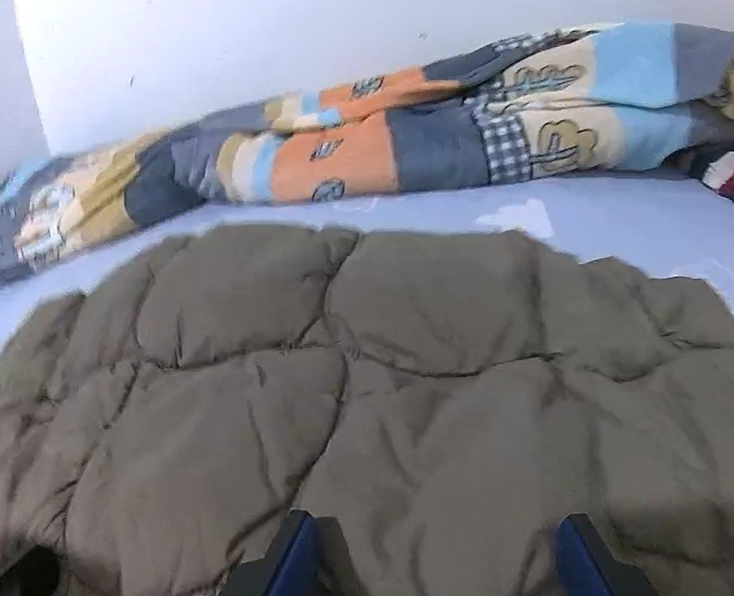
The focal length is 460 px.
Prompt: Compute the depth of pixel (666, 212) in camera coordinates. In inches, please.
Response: 19.1 in

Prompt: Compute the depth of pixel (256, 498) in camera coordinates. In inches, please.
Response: 5.1 in

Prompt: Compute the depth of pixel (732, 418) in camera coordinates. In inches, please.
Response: 5.4 in

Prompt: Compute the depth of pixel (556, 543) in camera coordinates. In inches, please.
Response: 3.8 in

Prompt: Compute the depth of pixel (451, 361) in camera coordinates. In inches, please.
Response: 6.8 in

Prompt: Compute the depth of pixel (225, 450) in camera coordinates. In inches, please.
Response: 5.7 in

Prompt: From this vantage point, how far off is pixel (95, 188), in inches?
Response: 26.9 in

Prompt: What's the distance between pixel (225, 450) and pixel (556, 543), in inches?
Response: 4.2 in

